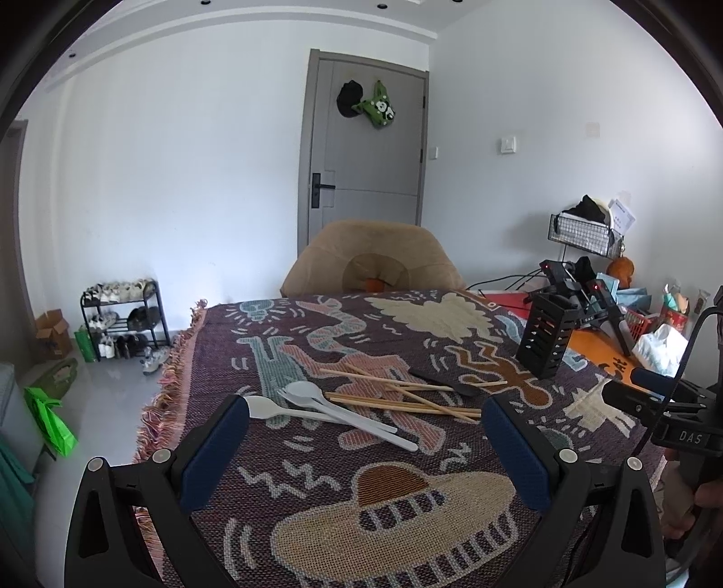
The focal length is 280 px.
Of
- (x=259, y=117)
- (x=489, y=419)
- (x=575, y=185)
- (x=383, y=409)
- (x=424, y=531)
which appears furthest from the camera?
(x=259, y=117)

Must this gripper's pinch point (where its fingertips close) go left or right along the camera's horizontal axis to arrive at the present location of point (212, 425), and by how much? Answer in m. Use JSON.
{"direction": "left", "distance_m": 0.052}

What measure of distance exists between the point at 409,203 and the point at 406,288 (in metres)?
1.189

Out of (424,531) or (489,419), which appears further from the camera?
(424,531)

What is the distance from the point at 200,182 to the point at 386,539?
5.925 ft

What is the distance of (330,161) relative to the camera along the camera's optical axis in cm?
152.0

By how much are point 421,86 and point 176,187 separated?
1.748 meters

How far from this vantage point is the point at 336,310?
558 millimetres

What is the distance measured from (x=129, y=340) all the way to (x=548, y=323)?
206.8 cm

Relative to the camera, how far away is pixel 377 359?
401 millimetres

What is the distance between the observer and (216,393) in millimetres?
300

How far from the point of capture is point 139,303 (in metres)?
1.329

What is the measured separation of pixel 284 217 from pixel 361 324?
1333 millimetres

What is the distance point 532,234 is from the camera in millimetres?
972

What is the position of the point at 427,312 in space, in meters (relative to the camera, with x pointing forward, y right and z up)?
(0.574, 0.133, 0.005)

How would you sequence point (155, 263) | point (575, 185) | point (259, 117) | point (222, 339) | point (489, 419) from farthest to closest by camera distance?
point (155, 263) > point (259, 117) > point (575, 185) > point (222, 339) > point (489, 419)

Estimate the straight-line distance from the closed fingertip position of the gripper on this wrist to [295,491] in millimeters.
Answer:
146

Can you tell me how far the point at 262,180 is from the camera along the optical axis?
57.09 inches

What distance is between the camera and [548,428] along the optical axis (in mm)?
265

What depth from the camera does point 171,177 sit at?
1.238 meters

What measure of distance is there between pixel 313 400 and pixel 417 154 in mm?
1856

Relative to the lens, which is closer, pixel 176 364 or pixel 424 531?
pixel 424 531

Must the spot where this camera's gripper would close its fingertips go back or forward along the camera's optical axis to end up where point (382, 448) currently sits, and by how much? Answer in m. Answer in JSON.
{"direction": "forward", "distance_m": 0.122}

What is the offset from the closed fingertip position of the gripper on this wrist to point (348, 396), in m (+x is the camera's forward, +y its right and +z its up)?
(0.178, -0.017, -0.059)

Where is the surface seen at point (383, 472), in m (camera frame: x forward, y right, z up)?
(0.224, 0.018, -0.143)

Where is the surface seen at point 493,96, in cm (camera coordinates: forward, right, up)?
(96.3, 65.3, 109.5)
